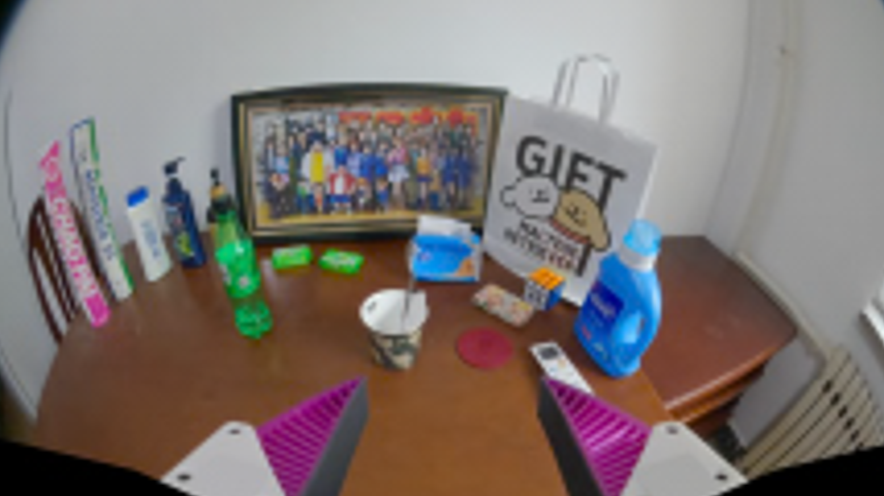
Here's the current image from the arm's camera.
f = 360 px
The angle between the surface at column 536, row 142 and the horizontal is 88 degrees.
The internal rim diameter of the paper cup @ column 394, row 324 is 0.086 meters.
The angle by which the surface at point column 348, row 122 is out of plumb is 14 degrees.
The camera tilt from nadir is 58 degrees.
